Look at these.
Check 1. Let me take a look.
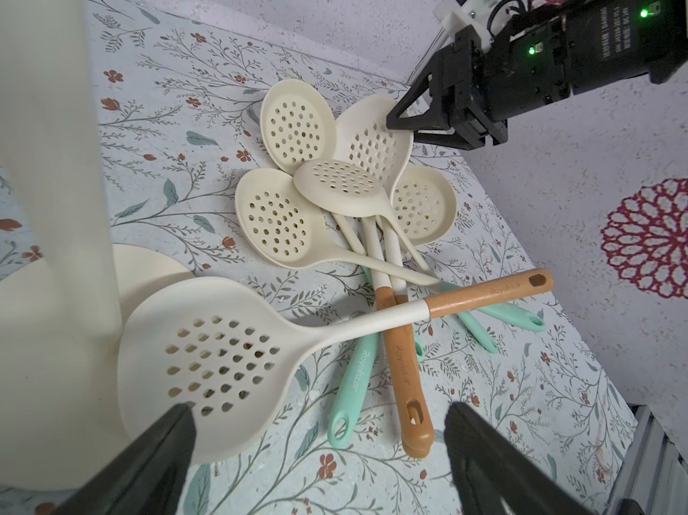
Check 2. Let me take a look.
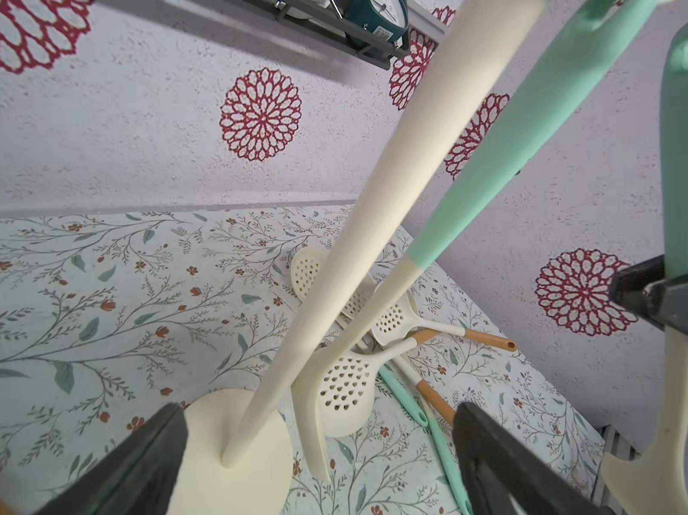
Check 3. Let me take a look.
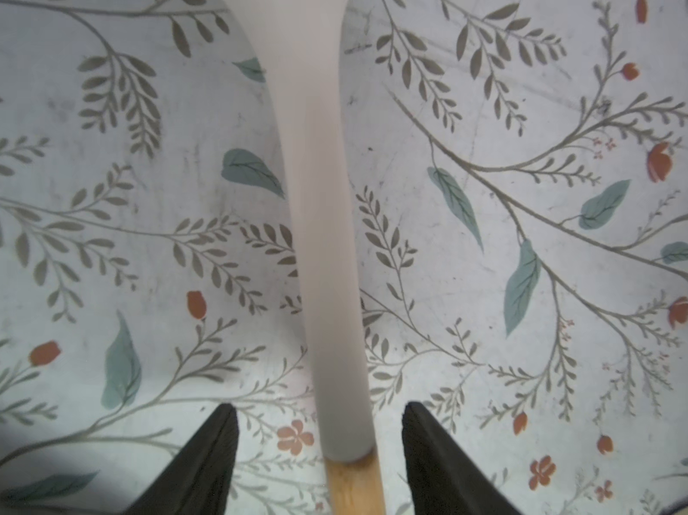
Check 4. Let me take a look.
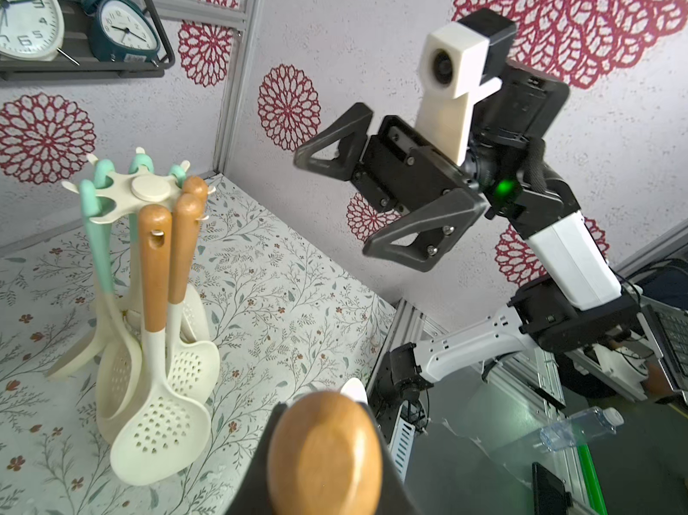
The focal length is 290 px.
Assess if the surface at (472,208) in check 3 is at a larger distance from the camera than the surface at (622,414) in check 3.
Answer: no
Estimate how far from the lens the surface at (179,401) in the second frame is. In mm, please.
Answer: 315
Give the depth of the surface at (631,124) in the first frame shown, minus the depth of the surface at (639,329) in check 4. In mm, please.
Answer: 84
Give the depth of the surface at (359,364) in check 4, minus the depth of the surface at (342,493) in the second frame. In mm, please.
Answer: 357
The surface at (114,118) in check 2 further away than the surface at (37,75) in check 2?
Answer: yes
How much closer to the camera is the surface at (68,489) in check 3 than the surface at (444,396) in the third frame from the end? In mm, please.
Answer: 387
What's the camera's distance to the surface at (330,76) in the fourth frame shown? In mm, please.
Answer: 715
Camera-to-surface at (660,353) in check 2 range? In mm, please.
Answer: 570
